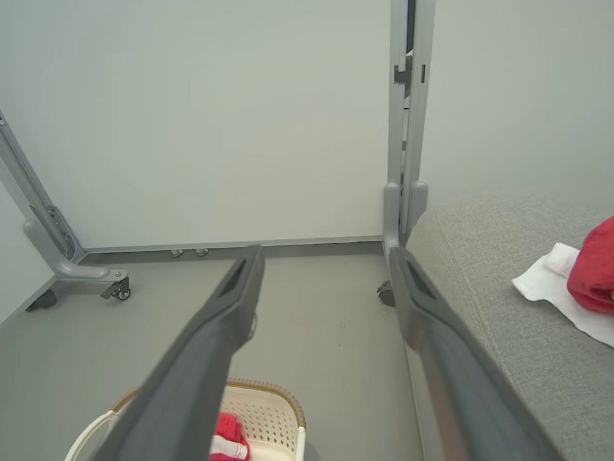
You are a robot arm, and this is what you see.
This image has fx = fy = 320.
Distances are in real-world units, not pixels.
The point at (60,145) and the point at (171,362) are 98.6 cm apart.
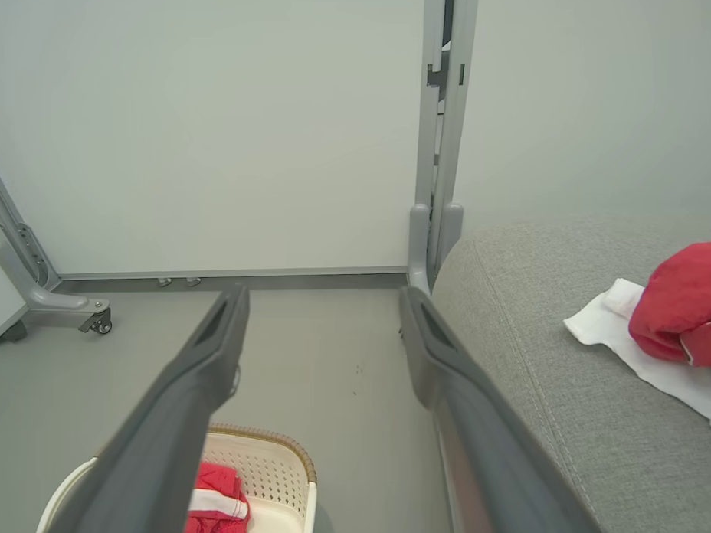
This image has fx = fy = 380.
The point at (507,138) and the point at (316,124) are 36.2 cm apart.
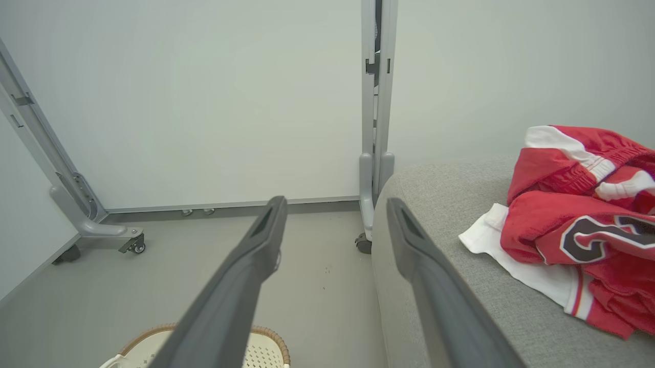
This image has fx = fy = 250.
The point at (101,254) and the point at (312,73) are 90.7 cm apart.
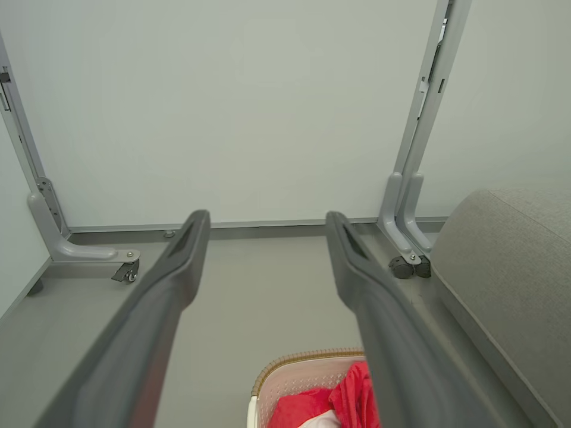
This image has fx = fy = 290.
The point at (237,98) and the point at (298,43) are 18.5 cm apart.
